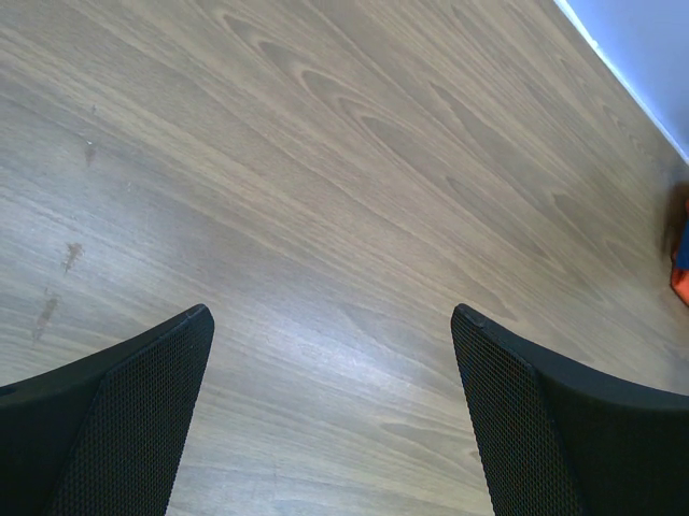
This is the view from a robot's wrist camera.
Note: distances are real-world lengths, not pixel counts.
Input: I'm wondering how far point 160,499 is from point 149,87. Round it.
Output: ~23 centimeters
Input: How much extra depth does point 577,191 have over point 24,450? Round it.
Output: ~41 centimeters
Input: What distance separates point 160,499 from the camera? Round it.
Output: ~11 centimeters
